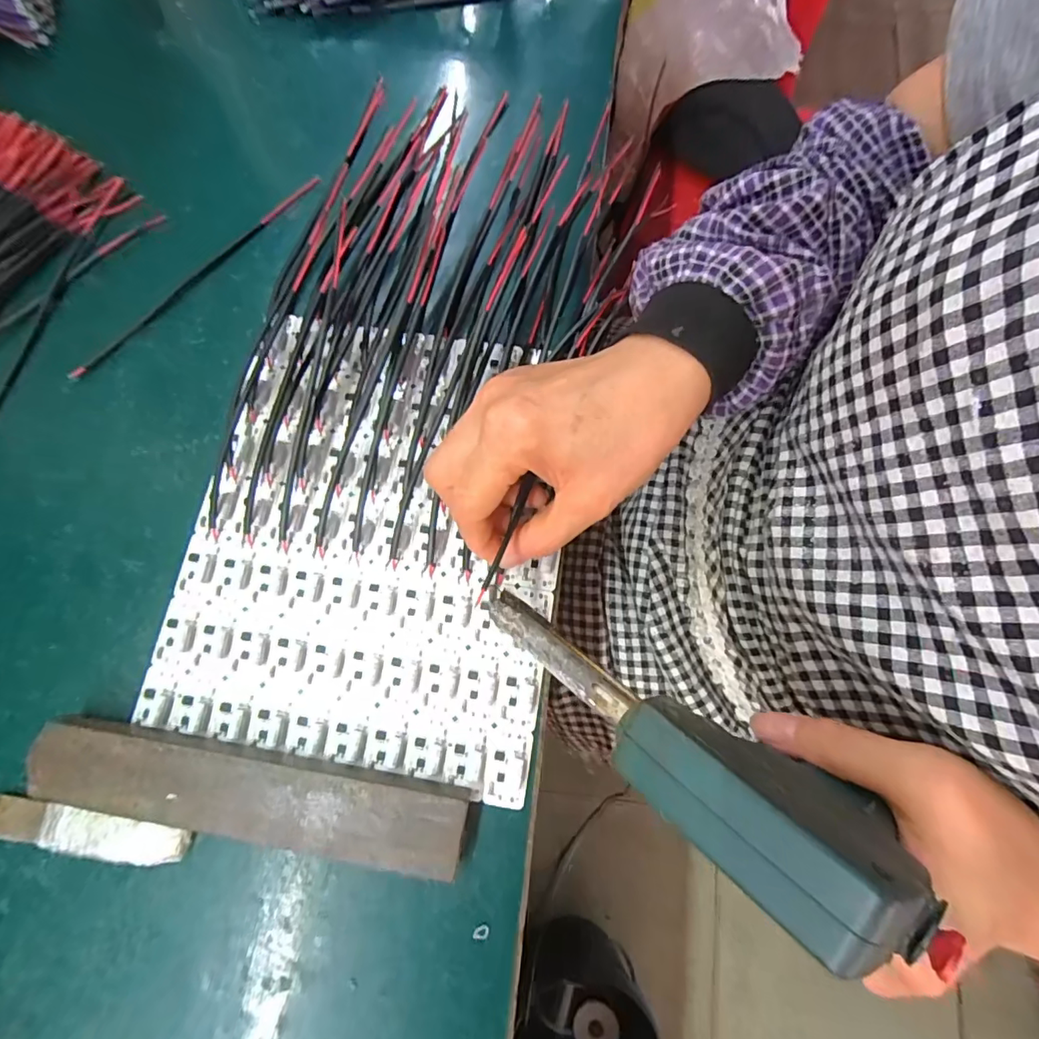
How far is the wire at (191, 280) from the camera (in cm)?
31.9
